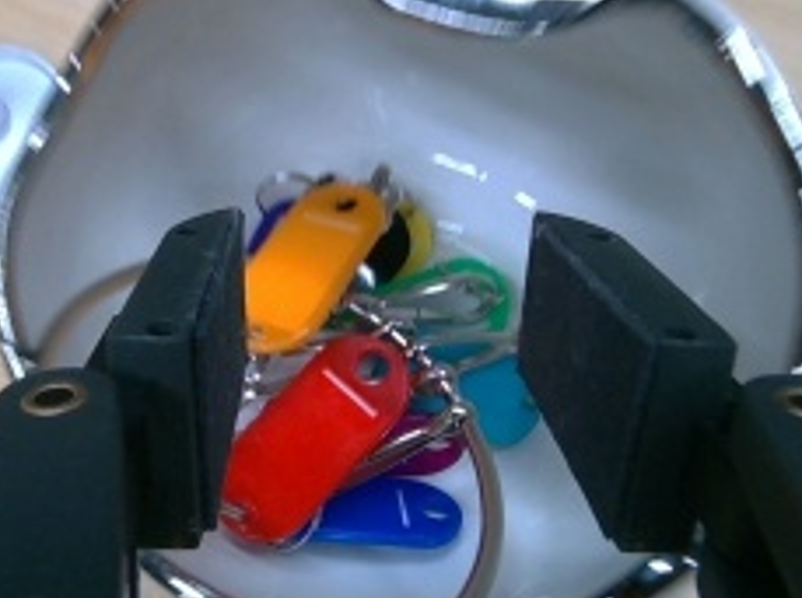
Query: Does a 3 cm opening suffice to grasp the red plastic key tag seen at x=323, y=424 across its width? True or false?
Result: true
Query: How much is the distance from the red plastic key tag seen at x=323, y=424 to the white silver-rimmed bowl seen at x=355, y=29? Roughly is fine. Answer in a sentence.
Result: The distance separating the red plastic key tag seen at x=323, y=424 and the white silver-rimmed bowl seen at x=355, y=29 is roughly 8 cm.
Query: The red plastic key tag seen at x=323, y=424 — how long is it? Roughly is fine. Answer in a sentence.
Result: A ruler laid along the red plastic key tag seen at x=323, y=424 would read about 5 cm.
